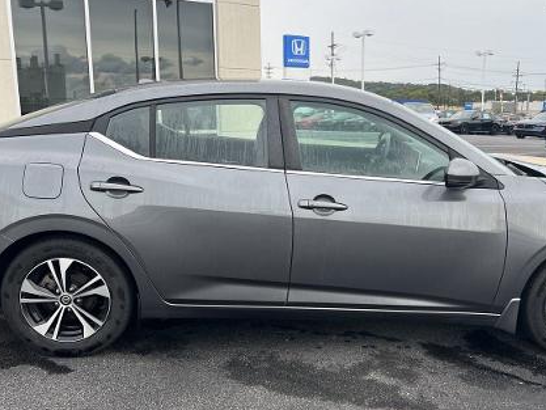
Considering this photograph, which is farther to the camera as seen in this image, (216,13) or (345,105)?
(216,13)

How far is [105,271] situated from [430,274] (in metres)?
1.84

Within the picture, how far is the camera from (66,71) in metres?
11.8

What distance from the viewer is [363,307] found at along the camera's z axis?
3.42m

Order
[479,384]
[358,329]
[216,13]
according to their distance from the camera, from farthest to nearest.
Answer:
1. [216,13]
2. [358,329]
3. [479,384]

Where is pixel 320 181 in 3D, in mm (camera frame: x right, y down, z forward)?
(263, -130, 3343)

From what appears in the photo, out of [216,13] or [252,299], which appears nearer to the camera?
[252,299]

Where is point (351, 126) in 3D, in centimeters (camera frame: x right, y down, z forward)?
(46, -45, 349)

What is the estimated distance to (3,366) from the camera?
345 centimetres

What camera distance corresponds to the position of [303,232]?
3313mm

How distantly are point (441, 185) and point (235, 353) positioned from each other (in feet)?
5.17

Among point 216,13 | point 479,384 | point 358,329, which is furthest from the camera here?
point 216,13

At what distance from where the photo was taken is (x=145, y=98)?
3528 mm

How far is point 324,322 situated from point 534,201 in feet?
5.18

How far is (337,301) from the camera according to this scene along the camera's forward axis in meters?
3.42

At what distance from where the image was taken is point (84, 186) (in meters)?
3.36

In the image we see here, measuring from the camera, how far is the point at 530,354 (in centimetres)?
361

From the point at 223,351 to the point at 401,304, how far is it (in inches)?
43.8

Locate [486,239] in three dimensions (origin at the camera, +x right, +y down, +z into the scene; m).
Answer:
(1.20, 0.19, 3.33)

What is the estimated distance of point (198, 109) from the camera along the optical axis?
3527mm

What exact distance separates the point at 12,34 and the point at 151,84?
9077mm

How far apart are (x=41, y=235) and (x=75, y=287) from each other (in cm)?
35

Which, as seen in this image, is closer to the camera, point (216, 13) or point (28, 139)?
point (28, 139)
